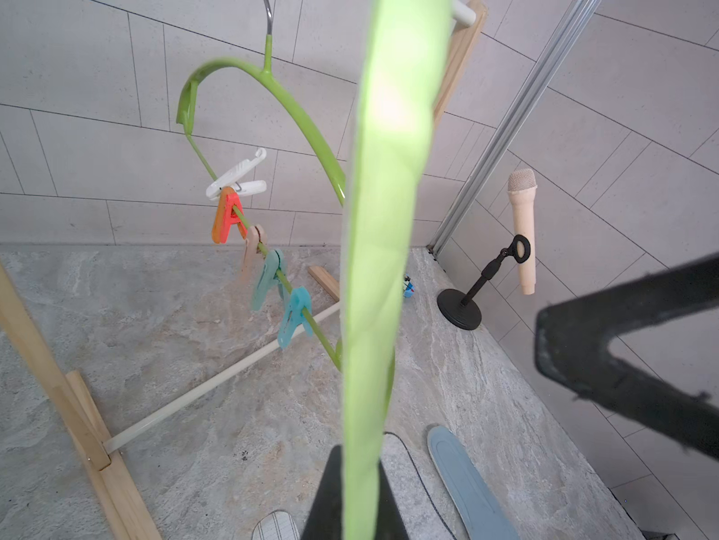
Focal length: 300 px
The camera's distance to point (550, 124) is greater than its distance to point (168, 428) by 13 in.
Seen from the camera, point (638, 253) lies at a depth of 22 in.
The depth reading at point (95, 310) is 17 in.
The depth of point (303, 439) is 16 in.
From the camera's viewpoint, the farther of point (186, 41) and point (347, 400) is point (186, 41).
